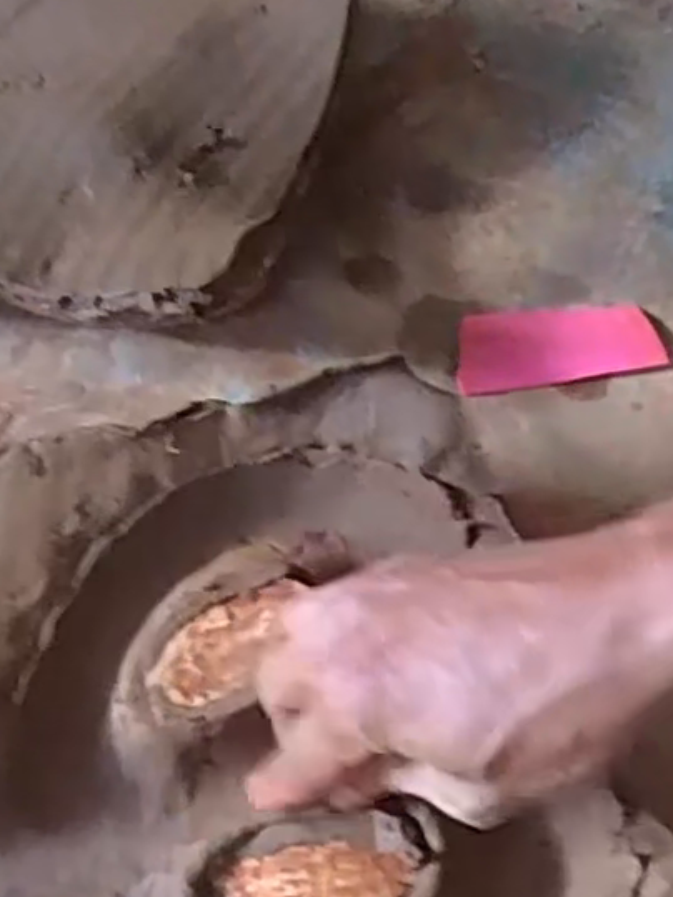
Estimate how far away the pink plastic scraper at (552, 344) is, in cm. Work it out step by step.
Endpoints: (456, 374), (669, 347)
Real size ≈ 11.6 cm
Apparent size = √((669 − 456)² + (374 − 347)²) = 215 px
Focal length ≈ 1040 px
Depth = focal length × real size ÷ apparent size = 1040 × 11.6 ÷ 215 = 56.1 cm
